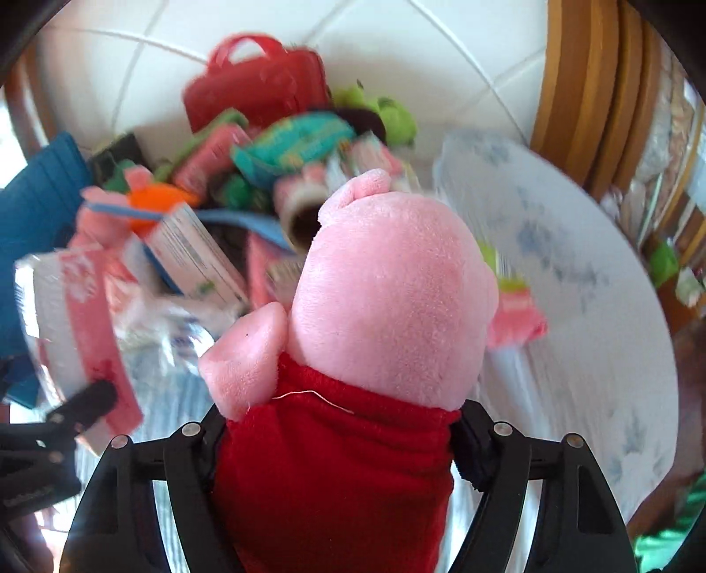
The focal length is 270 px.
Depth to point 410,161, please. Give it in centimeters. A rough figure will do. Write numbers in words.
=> forty-nine centimetres
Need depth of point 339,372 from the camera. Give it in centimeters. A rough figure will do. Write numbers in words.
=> eight centimetres
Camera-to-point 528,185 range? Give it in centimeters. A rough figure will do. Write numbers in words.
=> forty-five centimetres
